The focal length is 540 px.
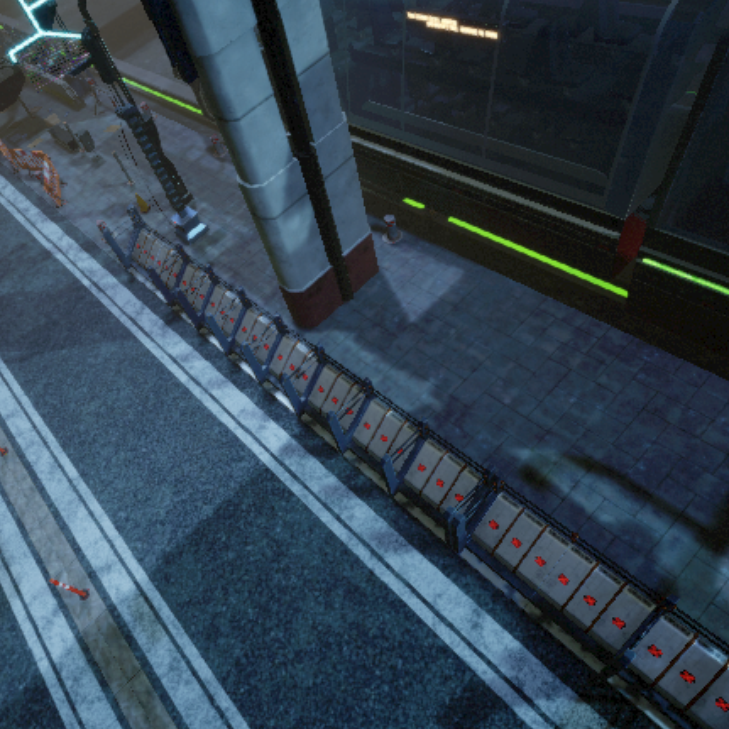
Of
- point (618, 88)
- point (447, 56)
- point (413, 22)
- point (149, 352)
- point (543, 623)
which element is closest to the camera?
point (543, 623)

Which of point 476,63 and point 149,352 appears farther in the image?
point 149,352

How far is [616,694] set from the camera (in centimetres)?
717

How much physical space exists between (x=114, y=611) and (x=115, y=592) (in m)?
0.31

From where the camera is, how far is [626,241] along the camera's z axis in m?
9.48

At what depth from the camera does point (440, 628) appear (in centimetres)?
785

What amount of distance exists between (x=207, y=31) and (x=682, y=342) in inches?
387

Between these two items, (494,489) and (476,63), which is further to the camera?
(476,63)

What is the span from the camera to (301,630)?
8.06m

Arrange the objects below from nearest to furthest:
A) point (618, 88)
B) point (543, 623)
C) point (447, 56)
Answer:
point (543, 623) → point (618, 88) → point (447, 56)

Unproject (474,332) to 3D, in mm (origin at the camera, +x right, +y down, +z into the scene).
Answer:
(2032, -594, 10812)

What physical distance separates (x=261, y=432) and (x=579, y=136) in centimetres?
802

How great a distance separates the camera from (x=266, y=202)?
8852 millimetres

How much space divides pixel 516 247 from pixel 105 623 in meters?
11.4

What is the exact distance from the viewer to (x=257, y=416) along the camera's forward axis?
10456 millimetres

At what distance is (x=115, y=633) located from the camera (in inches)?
329

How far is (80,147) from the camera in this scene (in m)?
18.0

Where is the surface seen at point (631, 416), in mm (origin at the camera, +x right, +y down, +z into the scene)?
(4208, 869, 9329)

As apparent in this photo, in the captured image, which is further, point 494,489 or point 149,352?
point 149,352

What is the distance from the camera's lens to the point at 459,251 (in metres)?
13.3

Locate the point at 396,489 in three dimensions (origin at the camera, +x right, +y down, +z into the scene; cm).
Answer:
(48, 208, 899)

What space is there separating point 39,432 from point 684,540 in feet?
39.5

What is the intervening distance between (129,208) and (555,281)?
10314mm
